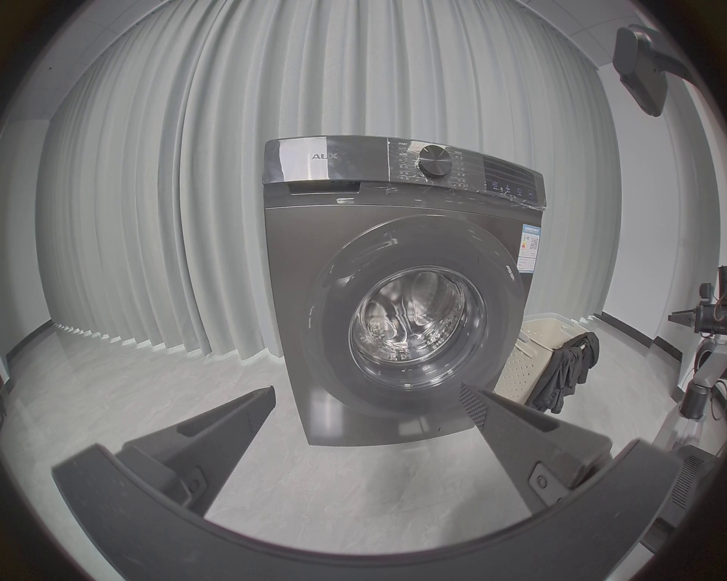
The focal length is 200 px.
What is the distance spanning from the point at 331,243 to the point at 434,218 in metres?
0.178

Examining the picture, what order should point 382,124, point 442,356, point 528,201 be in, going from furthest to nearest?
point 382,124 → point 442,356 → point 528,201

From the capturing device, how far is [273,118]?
641 mm

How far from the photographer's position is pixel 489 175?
0.990 feet

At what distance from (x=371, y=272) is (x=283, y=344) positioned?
0.248m

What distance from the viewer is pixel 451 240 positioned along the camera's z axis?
1.020ft

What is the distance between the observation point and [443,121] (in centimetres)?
67.4

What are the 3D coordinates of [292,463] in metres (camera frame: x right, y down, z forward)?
(-0.226, 0.553, 0.481)

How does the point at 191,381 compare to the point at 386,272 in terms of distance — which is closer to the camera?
the point at 386,272

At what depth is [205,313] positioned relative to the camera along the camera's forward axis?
0.851 meters

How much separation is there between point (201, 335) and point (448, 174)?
1.259 metres

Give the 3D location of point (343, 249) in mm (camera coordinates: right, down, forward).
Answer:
(-31, -65, 306)

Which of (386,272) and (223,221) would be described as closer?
(386,272)

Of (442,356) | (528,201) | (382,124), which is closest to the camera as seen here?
(528,201)

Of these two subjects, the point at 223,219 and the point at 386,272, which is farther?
the point at 223,219

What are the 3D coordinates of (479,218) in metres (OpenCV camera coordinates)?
(0.223, -0.137, 0.330)

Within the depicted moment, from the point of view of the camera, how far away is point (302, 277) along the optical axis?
0.352 meters

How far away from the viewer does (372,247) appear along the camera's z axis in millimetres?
311

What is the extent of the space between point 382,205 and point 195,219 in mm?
926

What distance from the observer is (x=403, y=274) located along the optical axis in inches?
14.04

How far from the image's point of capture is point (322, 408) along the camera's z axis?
0.467 m

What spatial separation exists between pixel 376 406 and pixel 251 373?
748 mm

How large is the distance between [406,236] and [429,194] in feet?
0.298
